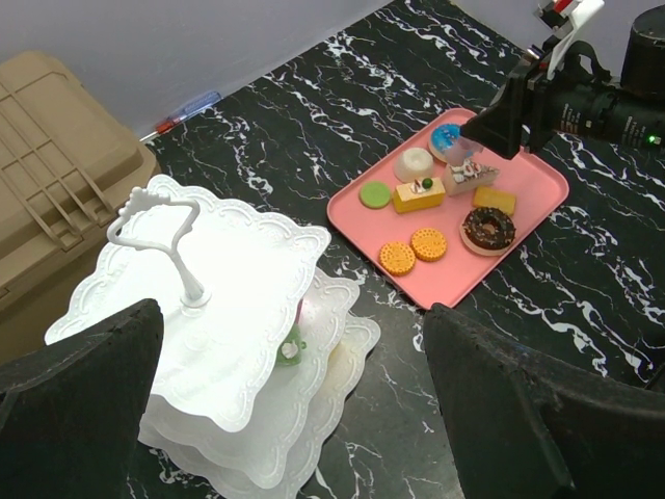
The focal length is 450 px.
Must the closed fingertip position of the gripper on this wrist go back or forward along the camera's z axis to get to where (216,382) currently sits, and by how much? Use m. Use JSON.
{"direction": "forward", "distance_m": 0.122}

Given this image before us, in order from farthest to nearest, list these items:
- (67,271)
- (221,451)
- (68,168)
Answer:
1. (67,271)
2. (68,168)
3. (221,451)

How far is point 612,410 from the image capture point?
6.5cm

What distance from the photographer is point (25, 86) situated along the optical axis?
43.8 cm

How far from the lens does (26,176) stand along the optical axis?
1.268 ft

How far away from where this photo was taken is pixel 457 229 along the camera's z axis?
0.634 metres

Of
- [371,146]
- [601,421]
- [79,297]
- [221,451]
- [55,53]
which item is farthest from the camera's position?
[371,146]

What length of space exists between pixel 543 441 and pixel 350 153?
0.639 m

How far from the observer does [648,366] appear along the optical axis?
1.845 ft

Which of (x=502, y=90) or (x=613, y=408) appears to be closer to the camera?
(x=613, y=408)

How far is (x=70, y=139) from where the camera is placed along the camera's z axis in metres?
0.409

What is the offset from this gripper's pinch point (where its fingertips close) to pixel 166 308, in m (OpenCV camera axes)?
(-0.099, 0.021, 0.149)

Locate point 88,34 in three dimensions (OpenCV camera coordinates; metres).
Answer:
(-0.309, -0.273, 0.546)

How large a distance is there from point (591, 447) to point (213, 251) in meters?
0.281

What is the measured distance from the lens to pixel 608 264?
0.626 meters

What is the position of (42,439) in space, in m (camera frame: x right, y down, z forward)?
(-0.052, 0.034, 0.076)

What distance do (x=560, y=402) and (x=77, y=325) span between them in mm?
293

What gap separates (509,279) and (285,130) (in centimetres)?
39.6

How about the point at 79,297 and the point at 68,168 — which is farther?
the point at 68,168

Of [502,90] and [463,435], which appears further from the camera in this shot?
[502,90]

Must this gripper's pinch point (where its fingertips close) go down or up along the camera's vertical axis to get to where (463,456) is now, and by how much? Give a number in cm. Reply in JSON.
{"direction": "down", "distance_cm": 3.4}

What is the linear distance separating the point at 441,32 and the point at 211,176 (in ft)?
1.657

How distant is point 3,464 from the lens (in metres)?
0.065

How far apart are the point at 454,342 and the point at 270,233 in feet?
0.714

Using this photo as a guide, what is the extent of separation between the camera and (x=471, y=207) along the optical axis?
0.652m

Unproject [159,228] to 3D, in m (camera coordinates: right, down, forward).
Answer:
(-0.126, -0.016, 0.319)

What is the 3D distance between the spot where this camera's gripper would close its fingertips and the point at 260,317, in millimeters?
149
